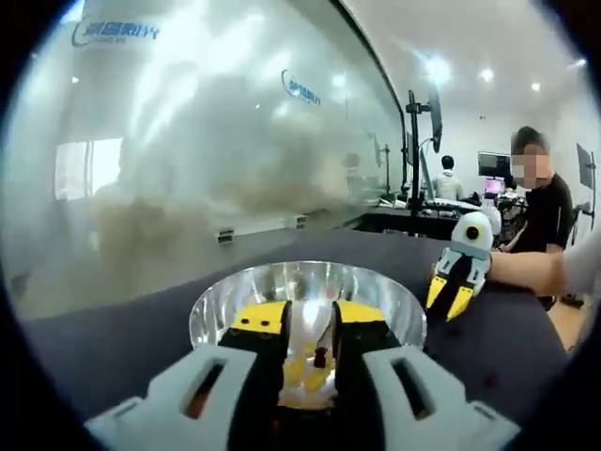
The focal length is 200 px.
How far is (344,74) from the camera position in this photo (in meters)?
0.94

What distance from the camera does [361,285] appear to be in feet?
0.72

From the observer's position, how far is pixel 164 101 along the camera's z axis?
0.28 meters

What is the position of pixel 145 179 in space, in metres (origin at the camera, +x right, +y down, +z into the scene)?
(-0.310, -0.071, 0.284)

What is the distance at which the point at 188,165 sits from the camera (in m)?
0.36

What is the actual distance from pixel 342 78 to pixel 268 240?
97.4 cm

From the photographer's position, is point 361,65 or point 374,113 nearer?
point 361,65

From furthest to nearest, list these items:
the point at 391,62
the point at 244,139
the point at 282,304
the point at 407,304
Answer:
the point at 391,62, the point at 244,139, the point at 407,304, the point at 282,304

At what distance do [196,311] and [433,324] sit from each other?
0.996 ft

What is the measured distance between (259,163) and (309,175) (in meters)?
0.27

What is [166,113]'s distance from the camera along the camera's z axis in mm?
289

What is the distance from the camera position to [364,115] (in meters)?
1.28

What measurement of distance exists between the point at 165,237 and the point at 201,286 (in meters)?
0.13

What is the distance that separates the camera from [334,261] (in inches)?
19.34

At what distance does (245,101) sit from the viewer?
0.46 metres

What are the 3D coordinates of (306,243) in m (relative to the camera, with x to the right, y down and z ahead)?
(0.001, 0.088, 0.642)

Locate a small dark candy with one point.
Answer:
[321,357]

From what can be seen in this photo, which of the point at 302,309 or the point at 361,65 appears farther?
the point at 361,65
